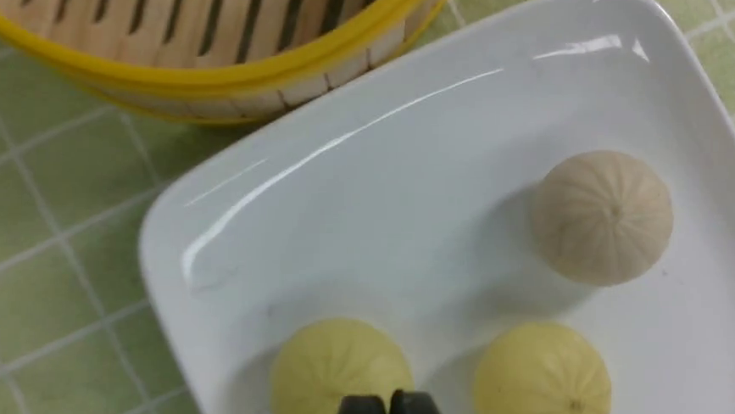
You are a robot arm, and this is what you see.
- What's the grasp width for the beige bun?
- 5.3 cm
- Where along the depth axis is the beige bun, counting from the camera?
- 27.8 cm
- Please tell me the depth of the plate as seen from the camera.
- 31.9 cm
